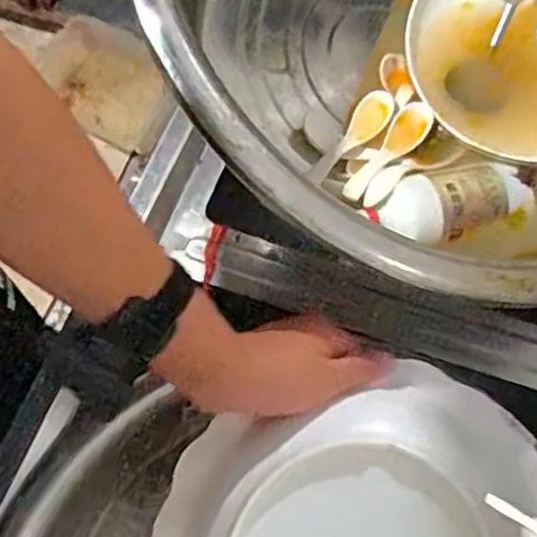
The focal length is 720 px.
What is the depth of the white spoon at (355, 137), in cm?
71.9
